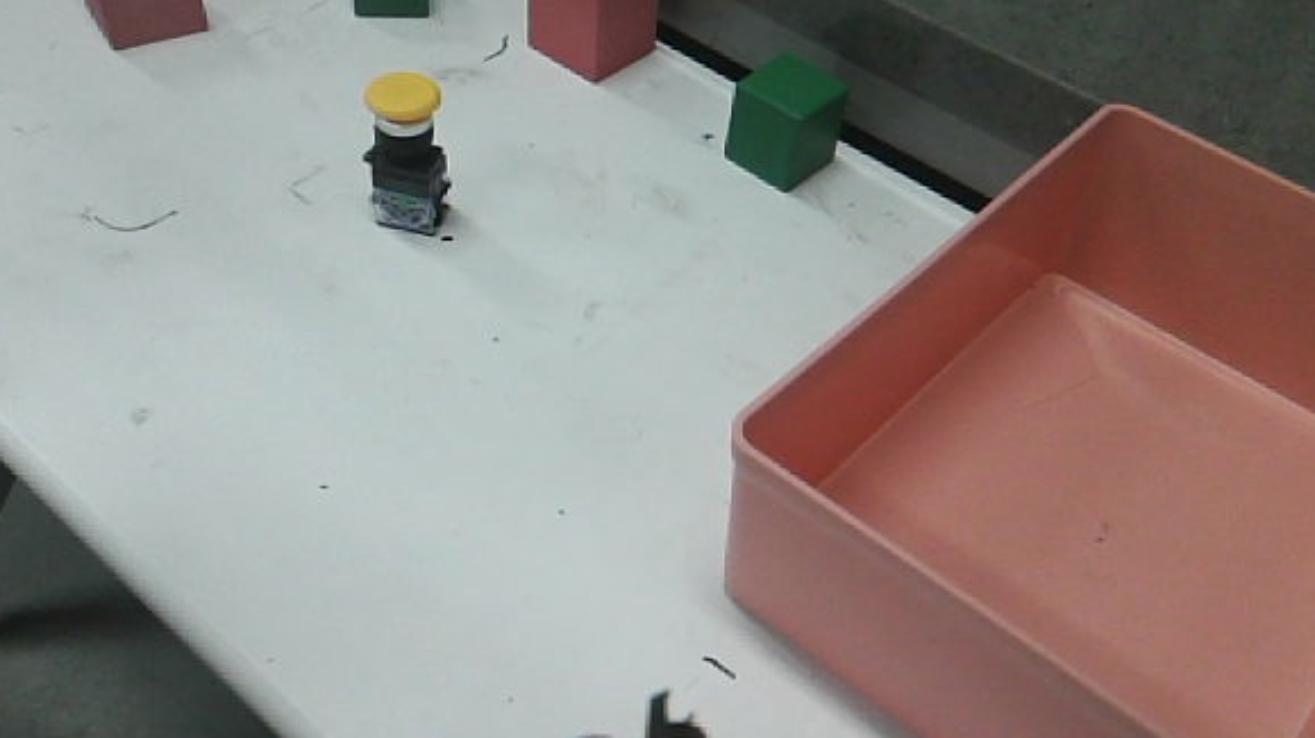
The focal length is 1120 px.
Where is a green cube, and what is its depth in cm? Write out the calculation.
Pixel: (786, 121)
Endpoints: (734, 95), (833, 145)
Size in the image = √((833 − 734)² + (145 − 95)²) = 111 px
Real size ≈ 6.5 cm
Depth = focal length × real size / size in the image = 1120 × 6.5 / 111 = 65.6 cm
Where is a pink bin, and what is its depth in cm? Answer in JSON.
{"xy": [1043, 505], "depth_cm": 52.3}
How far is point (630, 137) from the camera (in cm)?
68.0
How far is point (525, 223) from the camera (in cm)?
62.5
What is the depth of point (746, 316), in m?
0.59
